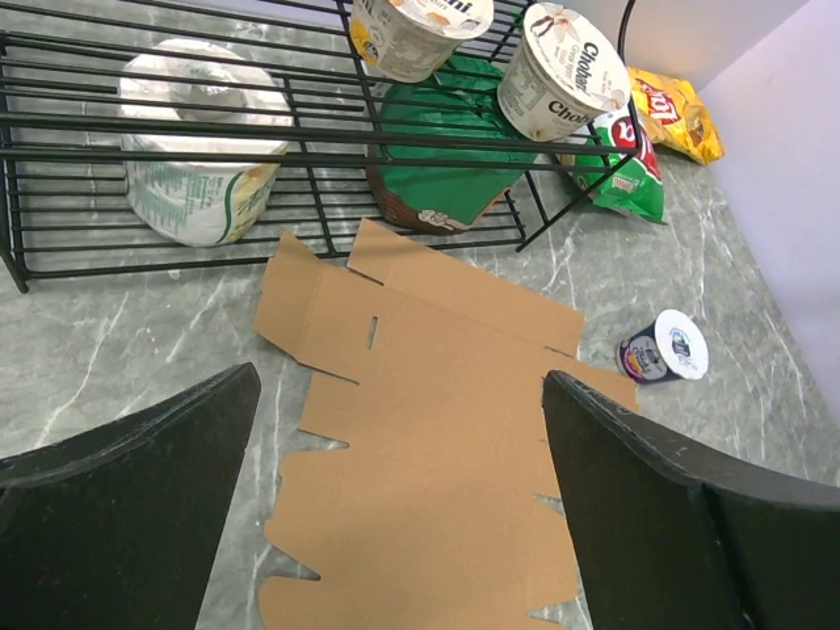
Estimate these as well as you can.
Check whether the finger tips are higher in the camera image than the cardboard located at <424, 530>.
Yes.

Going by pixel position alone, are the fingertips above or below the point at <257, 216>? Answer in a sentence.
In the photo, the fingertips are below the point at <257, 216>.

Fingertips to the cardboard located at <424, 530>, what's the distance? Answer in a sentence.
Distance is 28.2 cm.

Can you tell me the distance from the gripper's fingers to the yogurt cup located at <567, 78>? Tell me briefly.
approx 28.8 cm

